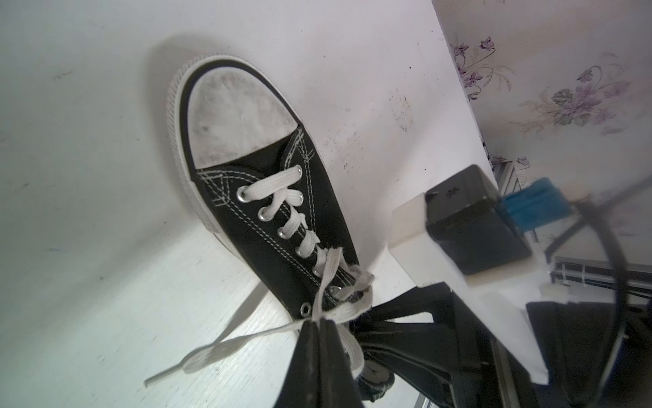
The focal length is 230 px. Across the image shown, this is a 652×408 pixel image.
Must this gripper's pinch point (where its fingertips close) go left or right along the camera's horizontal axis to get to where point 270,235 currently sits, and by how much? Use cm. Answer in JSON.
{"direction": "left", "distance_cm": 3.1}

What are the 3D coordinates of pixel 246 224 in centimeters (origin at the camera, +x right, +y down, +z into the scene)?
(-4.3, 1.2, 12.9)

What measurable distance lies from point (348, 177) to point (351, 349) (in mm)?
132

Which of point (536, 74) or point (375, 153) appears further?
point (536, 74)

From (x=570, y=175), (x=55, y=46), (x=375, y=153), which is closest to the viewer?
(x=55, y=46)

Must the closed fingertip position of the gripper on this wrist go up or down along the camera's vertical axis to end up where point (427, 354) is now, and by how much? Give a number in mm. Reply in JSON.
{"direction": "down", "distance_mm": 38}

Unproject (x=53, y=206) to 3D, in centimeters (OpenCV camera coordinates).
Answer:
(-13.0, 0.3, 11.0)

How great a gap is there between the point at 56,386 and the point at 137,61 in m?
0.160

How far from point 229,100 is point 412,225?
110 mm

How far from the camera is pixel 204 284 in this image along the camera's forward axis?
14.7 cm

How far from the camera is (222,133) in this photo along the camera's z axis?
0.391 ft

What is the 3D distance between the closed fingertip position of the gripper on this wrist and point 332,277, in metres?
0.056

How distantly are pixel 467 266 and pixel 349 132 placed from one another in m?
0.158

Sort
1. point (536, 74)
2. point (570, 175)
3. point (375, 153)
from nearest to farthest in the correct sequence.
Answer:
point (375, 153)
point (536, 74)
point (570, 175)

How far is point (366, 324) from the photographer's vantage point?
17.4 cm

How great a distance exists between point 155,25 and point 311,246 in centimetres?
15.4

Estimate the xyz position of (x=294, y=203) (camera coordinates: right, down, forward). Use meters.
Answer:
(-0.017, 0.001, 0.144)

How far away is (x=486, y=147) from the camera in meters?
0.495

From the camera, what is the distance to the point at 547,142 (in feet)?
1.401

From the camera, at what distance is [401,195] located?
0.265 metres

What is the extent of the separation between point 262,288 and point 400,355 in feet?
0.342

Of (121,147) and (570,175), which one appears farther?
(570,175)

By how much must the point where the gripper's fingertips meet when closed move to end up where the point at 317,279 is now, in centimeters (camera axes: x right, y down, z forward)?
(-0.3, -0.2, 5.7)

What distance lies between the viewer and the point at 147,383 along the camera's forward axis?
0.129m

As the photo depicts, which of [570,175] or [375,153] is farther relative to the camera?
[570,175]

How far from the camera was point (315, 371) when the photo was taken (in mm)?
68

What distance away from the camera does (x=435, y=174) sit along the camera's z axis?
1.014 ft
